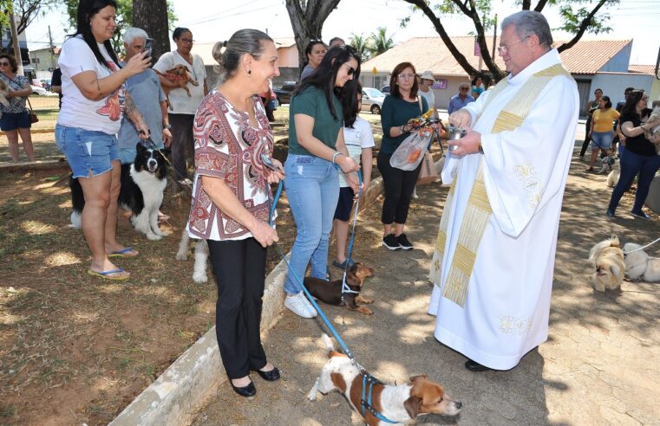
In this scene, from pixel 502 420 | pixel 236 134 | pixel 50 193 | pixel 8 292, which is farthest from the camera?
pixel 50 193

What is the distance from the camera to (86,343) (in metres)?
3.04

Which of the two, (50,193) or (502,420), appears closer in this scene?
(502,420)

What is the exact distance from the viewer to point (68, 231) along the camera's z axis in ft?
16.5

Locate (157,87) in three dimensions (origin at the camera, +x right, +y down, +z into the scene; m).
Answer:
(-1.96, -1.43, 4.96)

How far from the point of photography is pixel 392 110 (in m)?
5.02

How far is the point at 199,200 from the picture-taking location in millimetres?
2385

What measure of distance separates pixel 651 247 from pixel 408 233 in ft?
11.2

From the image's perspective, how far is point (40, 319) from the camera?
3.23 m

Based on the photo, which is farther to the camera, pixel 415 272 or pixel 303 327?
pixel 415 272

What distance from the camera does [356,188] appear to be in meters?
3.71

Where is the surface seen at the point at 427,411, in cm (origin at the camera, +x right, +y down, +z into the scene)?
(53, 109, 238)

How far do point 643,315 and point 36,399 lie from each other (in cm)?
505

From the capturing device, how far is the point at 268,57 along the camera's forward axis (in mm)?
2299

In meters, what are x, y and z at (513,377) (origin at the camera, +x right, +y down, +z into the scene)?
(1.36, 1.22, 3.23)

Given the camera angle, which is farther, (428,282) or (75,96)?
(428,282)

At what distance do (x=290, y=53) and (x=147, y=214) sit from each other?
5074cm

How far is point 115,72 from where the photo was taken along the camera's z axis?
3.22 meters

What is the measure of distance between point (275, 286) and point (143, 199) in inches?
86.1

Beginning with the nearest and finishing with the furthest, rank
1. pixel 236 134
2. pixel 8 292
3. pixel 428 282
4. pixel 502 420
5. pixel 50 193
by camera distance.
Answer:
pixel 236 134, pixel 502 420, pixel 8 292, pixel 428 282, pixel 50 193

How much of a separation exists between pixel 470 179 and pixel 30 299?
3566mm

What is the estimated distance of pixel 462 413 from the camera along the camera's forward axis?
2.87 metres

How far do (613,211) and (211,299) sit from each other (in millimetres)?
6907
